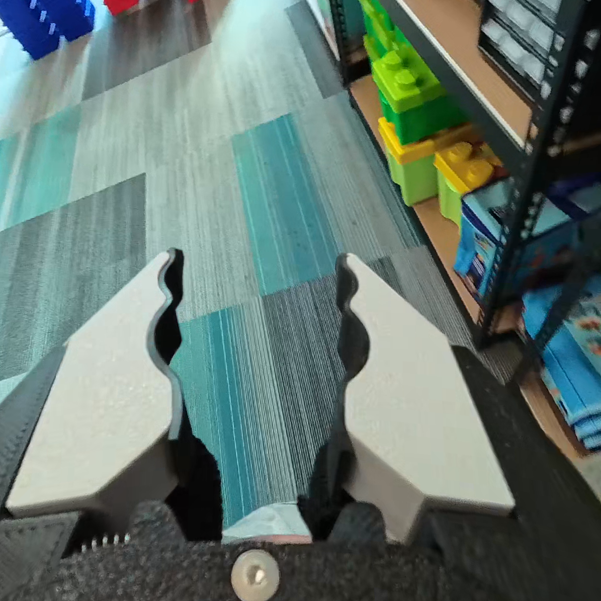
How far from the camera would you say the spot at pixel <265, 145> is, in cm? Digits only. 181.3
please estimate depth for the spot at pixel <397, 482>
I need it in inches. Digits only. 2.6
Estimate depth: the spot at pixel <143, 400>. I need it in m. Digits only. 0.075
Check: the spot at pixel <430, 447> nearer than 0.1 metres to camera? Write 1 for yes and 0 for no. 1
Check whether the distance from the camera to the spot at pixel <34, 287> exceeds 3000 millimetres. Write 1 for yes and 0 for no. 0
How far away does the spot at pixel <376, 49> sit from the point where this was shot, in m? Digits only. 1.518
